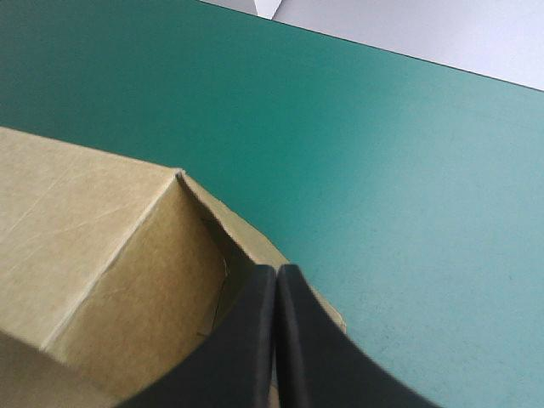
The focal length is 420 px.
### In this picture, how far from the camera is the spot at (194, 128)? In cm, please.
49.5 centimetres

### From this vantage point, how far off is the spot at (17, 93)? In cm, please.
57.3 centimetres

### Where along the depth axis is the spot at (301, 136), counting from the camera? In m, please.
0.464 metres

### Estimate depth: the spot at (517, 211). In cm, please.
38.4 centimetres

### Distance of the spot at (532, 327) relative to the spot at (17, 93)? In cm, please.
64.5 centimetres

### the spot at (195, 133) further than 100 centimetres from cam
no

